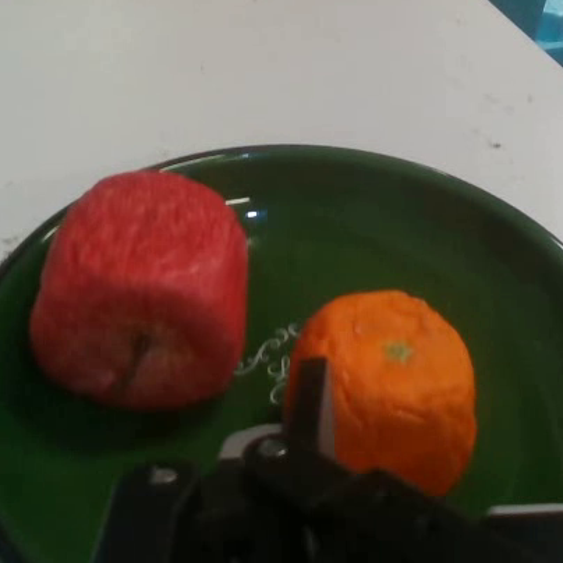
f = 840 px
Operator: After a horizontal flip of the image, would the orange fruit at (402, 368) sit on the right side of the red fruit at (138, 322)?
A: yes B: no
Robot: B
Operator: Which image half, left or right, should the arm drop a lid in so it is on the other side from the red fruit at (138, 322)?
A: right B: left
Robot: A
